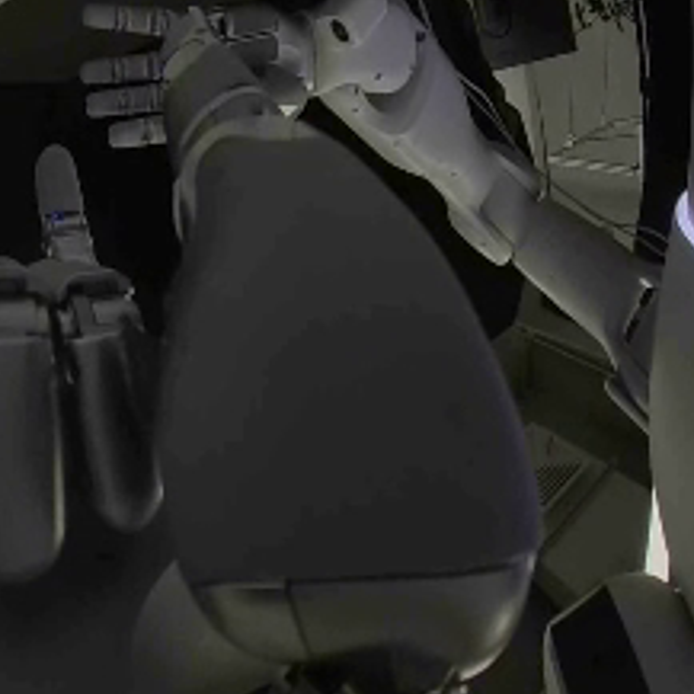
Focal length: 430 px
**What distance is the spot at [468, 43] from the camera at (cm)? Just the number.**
126

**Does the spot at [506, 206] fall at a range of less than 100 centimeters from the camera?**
yep

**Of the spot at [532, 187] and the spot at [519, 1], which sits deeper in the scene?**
spot at [519, 1]

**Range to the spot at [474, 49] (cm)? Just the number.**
128

